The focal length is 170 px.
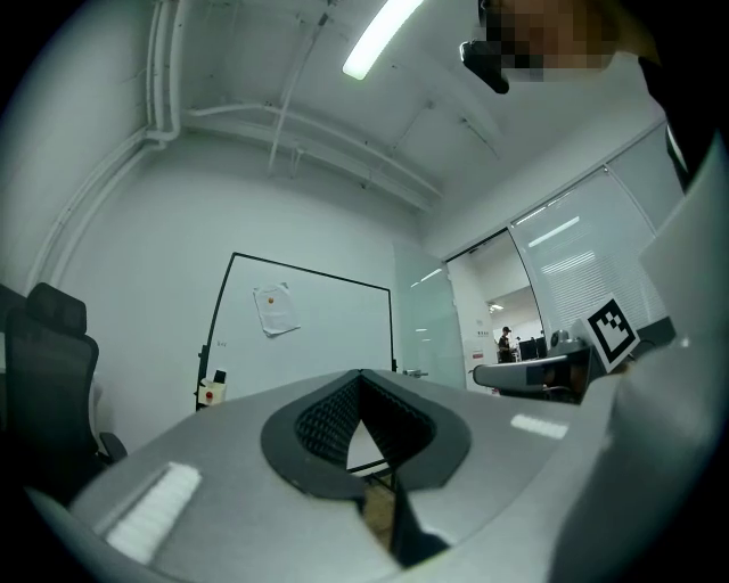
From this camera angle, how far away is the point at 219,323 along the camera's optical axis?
0.765 metres

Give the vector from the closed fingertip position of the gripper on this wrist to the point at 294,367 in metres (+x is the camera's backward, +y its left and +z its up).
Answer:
(-0.790, 0.406, -0.400)

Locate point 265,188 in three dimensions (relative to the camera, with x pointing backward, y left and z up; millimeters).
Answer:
(-1577, 1067, 1099)

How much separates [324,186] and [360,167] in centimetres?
53.9

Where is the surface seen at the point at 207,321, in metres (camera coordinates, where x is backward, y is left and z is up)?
(-0.958, 1.099, -0.234)

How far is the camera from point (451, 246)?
7.415ft

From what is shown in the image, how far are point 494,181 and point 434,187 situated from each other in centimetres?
95.4

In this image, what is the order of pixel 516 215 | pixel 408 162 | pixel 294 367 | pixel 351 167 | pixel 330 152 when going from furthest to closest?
pixel 408 162 → pixel 351 167 → pixel 330 152 → pixel 516 215 → pixel 294 367

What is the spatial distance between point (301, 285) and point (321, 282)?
147 millimetres

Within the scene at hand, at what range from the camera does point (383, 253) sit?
212.9 cm

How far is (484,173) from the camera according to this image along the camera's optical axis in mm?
1829

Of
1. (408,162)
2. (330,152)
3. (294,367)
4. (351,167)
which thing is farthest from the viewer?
(408,162)

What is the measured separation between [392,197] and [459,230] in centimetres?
124.5

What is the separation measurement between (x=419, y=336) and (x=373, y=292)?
0.666m

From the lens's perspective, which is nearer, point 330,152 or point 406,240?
point 330,152

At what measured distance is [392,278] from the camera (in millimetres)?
2048

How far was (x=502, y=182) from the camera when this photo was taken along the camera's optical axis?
5.292ft

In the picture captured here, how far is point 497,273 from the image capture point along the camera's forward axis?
1.987 meters

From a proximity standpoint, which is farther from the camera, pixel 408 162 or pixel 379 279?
pixel 408 162

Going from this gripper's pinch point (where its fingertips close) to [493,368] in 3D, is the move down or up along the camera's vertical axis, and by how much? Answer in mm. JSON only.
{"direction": "down", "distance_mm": 35}

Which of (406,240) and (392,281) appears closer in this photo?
(392,281)

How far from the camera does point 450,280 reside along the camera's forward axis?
86.56 inches

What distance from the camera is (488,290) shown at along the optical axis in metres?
2.113

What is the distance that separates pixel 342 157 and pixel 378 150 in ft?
2.076

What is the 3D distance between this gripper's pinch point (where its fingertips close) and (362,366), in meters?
1.118

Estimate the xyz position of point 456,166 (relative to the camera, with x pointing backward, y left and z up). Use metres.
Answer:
(-2.159, -1.443, 1.905)

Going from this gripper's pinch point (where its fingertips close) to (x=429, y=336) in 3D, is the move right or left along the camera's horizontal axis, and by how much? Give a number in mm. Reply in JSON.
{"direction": "right", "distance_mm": 666}
